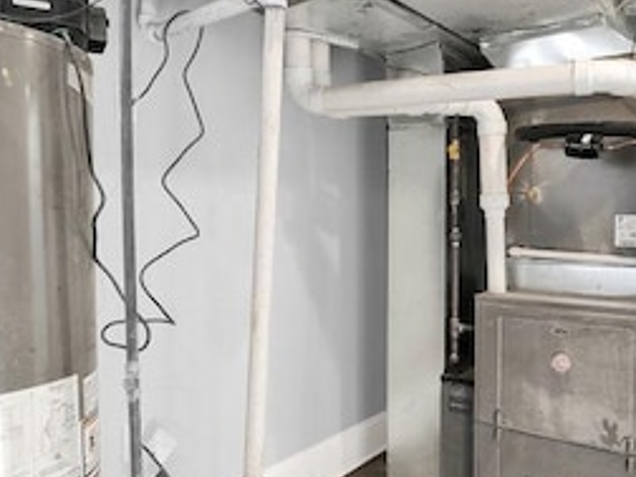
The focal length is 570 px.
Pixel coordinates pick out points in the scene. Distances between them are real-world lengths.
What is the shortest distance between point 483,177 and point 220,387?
1346 mm

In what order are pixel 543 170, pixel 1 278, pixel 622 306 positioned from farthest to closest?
pixel 543 170 > pixel 622 306 > pixel 1 278

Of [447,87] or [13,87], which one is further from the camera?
[447,87]

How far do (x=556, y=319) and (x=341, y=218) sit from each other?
120cm

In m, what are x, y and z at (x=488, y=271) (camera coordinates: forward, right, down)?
(2.34, 0.75, 0.13)

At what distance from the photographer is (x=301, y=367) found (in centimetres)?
268

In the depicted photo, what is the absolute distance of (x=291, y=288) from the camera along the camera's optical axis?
263 centimetres

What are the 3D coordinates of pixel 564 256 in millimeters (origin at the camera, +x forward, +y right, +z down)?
(2258, 1046, 68)

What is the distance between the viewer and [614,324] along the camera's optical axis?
188cm

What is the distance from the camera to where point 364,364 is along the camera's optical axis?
3.02m

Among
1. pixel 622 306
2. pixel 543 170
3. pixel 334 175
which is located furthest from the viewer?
pixel 334 175

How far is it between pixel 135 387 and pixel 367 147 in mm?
1906

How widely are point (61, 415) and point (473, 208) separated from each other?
186cm

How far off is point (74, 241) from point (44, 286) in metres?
0.11

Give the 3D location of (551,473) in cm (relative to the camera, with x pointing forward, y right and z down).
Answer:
(203, 88, 86)

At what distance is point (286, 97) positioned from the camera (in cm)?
248

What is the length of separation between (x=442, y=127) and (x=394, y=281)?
74 centimetres

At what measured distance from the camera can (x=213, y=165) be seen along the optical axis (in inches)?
88.3

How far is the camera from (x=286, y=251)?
260 cm

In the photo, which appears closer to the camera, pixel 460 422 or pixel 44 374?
pixel 44 374

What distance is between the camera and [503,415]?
7.00 feet

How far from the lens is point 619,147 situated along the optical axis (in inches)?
82.0
